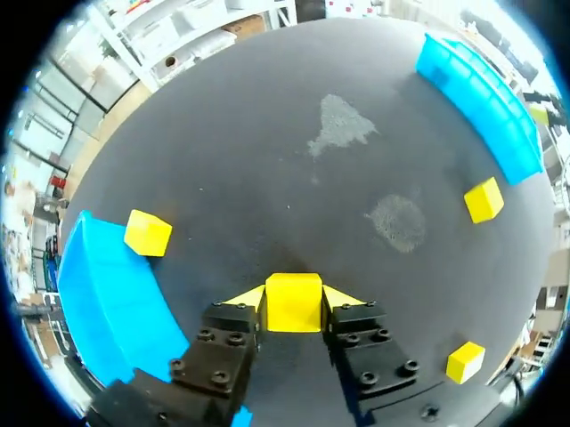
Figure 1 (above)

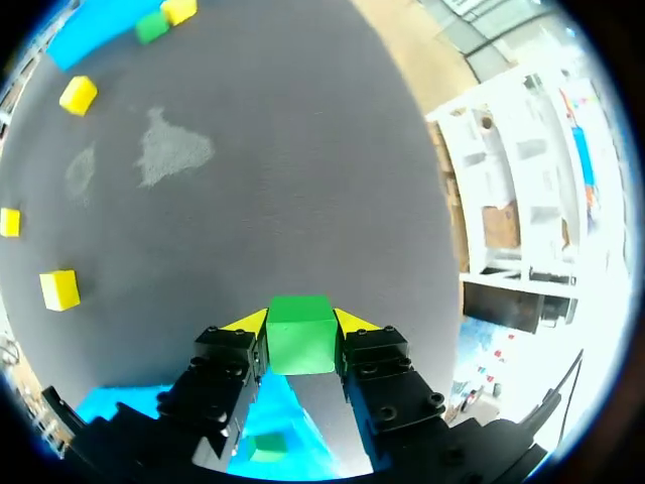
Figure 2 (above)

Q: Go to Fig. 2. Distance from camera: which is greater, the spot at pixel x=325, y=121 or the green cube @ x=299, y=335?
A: The spot at pixel x=325, y=121 is deeper.
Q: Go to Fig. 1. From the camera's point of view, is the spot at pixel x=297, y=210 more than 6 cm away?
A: Yes
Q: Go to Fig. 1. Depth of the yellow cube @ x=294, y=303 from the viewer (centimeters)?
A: The yellow cube @ x=294, y=303 sits about 9.5 cm away.
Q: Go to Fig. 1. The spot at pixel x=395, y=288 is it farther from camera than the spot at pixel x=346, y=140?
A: No
